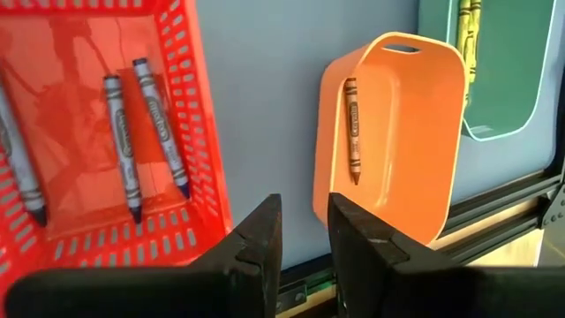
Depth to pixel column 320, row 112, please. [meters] 0.220 m
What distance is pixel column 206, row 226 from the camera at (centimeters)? 17.7 cm
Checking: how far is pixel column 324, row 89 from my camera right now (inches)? 8.5 in
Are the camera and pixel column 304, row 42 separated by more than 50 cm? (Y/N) N
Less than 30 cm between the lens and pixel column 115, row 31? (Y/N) Y
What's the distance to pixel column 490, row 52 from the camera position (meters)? 0.283 m
